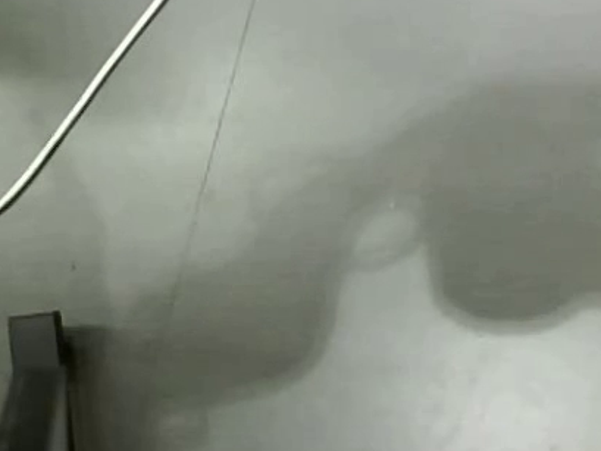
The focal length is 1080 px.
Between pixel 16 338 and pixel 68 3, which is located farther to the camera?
pixel 68 3

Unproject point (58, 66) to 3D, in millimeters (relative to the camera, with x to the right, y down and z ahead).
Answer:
(-311, -204, 1369)

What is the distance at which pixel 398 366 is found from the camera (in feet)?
4.11

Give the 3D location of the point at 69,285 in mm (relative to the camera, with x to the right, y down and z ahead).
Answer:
(-292, 76, 1340)

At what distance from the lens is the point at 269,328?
1284mm

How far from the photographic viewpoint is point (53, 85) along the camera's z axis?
4.487 ft

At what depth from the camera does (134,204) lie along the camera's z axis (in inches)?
52.52

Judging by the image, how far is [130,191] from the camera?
4.385 feet

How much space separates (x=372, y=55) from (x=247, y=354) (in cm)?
38.0

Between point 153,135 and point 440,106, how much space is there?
34.6 centimetres

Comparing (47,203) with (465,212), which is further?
(47,203)

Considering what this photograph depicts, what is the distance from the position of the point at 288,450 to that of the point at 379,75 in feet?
1.48

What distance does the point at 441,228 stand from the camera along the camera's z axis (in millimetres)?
1257

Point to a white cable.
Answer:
(105, 74)

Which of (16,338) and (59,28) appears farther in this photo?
(59,28)

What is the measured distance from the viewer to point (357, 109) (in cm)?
128.8

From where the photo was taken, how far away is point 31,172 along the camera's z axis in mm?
1357

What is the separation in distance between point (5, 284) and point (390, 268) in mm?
492
